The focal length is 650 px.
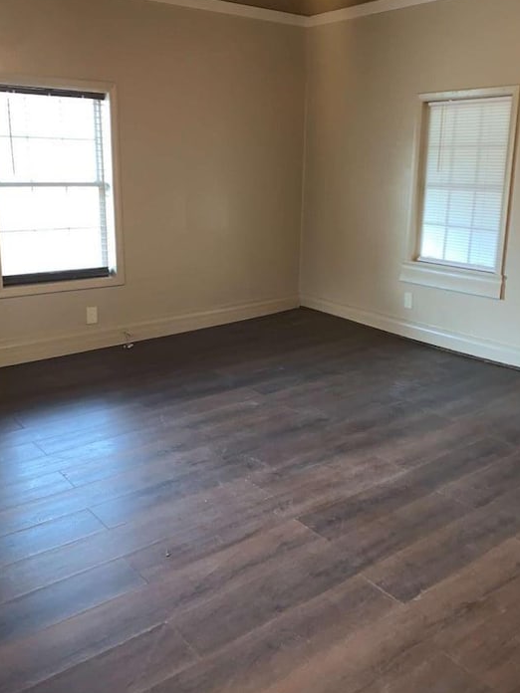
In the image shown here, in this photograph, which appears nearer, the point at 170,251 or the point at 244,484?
the point at 244,484

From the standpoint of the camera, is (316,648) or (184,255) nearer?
(316,648)

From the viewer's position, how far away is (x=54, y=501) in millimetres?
2958

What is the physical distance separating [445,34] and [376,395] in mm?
2789

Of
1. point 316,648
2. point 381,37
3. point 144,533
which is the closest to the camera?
point 316,648

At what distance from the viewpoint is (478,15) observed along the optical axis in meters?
4.48

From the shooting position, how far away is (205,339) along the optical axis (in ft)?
17.9

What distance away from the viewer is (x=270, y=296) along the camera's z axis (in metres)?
6.23

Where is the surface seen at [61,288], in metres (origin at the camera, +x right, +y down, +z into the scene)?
(-1.49, -0.44, 4.89)

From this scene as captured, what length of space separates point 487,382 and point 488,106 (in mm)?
2005

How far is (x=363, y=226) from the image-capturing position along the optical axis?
18.7ft

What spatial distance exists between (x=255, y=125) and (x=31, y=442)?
350 centimetres

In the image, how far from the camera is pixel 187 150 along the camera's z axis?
5302 millimetres

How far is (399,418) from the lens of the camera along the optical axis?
3.85 metres

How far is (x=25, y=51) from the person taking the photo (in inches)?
172

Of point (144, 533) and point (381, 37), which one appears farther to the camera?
point (381, 37)

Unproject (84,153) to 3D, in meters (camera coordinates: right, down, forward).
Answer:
(-1.32, -1.45, 4.83)

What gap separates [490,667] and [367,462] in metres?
1.38

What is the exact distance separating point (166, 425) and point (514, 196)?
2.88 metres

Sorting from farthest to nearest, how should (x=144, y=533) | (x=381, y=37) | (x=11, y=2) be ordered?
1. (x=381, y=37)
2. (x=11, y=2)
3. (x=144, y=533)

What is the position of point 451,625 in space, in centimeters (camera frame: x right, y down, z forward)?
(64, 93, 219)

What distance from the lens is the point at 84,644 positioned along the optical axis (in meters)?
2.12

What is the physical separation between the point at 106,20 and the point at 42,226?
1.58 m
